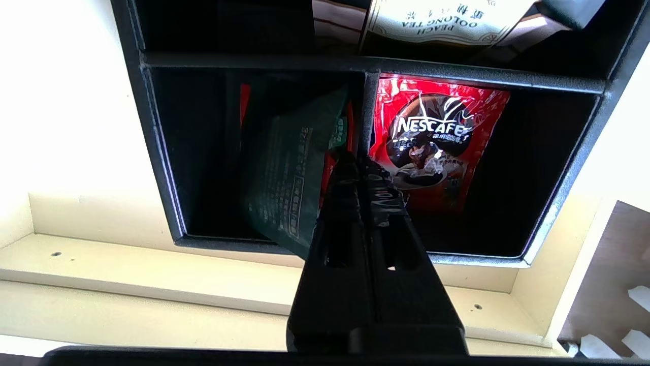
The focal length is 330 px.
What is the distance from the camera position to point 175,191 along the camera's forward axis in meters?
0.161

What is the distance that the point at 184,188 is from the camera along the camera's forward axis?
0.548 feet

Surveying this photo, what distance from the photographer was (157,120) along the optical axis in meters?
0.145

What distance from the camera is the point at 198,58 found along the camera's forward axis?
13.3 centimetres

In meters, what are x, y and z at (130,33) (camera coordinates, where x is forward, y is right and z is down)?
(0.126, -0.076, -0.059)

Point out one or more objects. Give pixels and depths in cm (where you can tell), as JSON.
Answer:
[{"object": "box", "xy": [157, 152], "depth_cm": 14.9}, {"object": "red Nescafe sachet", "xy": [436, 137]}, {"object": "green packet", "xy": [284, 173]}]

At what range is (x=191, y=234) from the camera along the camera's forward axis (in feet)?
0.553

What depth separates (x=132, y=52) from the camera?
0.423ft

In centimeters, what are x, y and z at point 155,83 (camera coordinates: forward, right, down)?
(13.9, -7.3, -4.3)

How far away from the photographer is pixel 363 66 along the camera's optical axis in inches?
5.26

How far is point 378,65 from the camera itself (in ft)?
0.435
